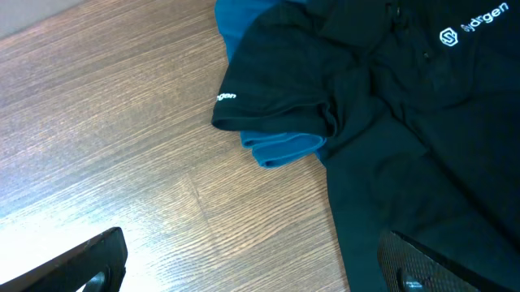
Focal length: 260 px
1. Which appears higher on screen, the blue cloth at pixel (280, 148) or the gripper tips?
the blue cloth at pixel (280, 148)
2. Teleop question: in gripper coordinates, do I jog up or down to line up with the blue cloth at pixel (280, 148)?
down
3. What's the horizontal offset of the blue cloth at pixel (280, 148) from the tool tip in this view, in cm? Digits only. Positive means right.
2.3
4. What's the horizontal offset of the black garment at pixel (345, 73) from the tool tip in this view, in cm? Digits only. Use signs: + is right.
9.4
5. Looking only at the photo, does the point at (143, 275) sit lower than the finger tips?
yes
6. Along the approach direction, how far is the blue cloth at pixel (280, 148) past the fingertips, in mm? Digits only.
174
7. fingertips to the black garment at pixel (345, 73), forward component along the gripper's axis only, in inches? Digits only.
8.7
